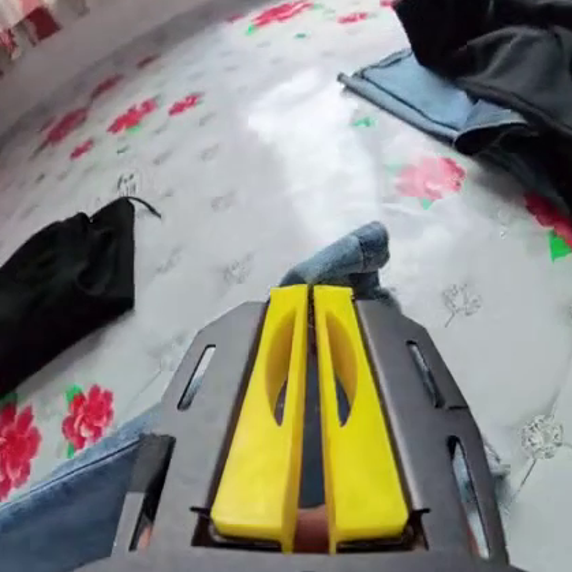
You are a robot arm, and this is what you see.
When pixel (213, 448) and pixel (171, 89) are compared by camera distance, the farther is pixel (171, 89).
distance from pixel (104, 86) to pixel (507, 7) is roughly 1.220 m
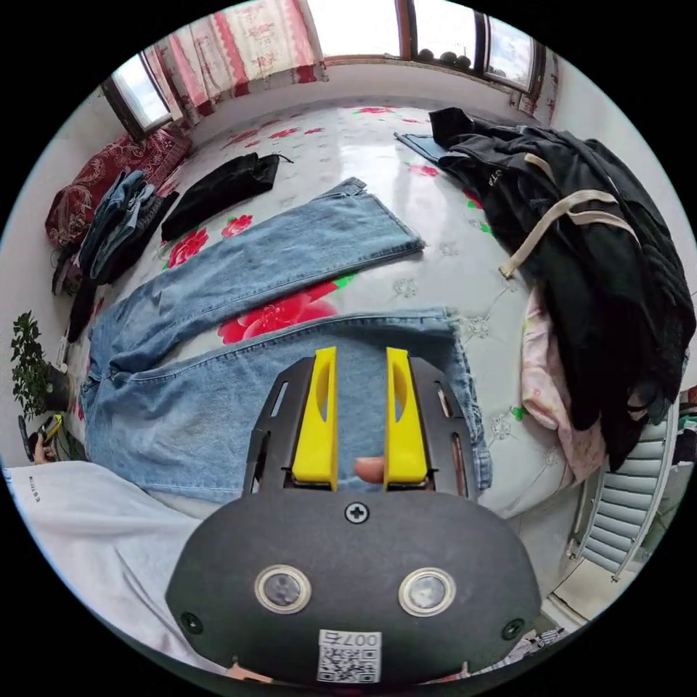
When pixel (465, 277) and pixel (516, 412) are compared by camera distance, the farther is pixel (465, 277).
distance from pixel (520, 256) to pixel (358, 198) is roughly 0.319 m
